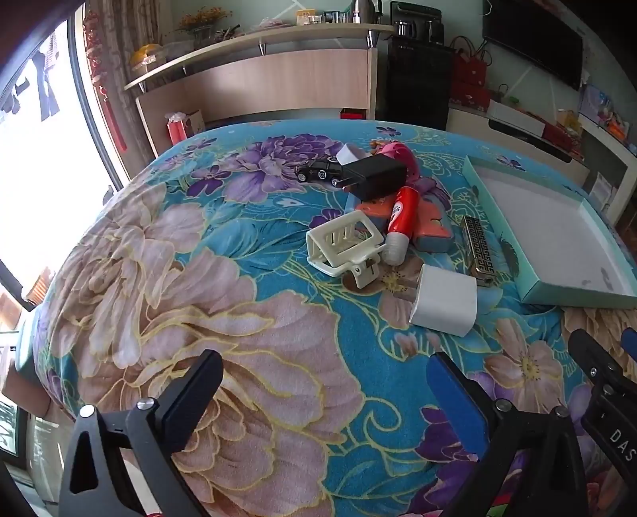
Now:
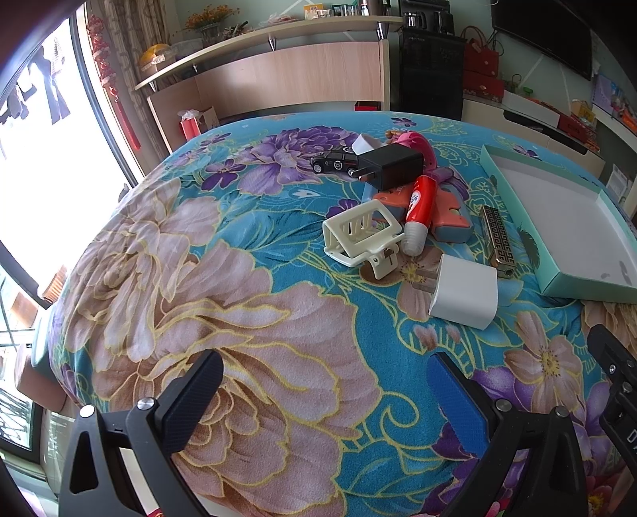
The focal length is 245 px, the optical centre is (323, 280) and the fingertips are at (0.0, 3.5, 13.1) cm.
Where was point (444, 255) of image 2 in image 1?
[424, 265]
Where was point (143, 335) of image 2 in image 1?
[128, 342]
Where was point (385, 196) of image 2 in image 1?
[368, 206]
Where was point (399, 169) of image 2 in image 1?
[383, 179]
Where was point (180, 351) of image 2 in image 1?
[166, 358]
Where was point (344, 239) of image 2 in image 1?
[327, 249]
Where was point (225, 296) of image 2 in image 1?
[211, 304]
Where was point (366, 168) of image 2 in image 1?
[349, 179]
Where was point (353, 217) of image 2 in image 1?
[336, 228]
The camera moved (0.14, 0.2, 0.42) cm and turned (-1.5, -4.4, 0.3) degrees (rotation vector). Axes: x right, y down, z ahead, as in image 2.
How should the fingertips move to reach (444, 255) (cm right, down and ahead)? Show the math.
Match in image 1: (424, 265)
Lens distortion: small
With the camera's turn undone = (424, 265) rotated by (1.5, 4.4, -0.3) degrees = (447, 257)
Shift in x = 447 − 444 = 3 px, too small to triangulate
Depth ≈ 15.1 cm
Right of the camera ≈ 8.2 cm
Down from the camera ≈ -1.7 cm
Offset = (right, down, depth) − fingertips = (8.2, -1.7, 15.1) − (0.0, 3.5, 13.1) = (8.2, -5.2, 2.0) cm
Would the fingertips close on that exact spot? no
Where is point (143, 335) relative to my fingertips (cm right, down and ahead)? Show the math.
Match in image 1: (128, 342)
Lens distortion: too large to triangulate
Depth ≈ 16.6 cm
Right of the camera ≈ -15.5 cm
Down from the camera ≈ 4.8 cm
Offset = (right, down, depth) − fingertips = (-15.5, 4.8, 16.6) − (0.0, 3.5, 13.1) = (-15.5, 1.3, 3.5) cm
Would the fingertips close on that exact spot? no
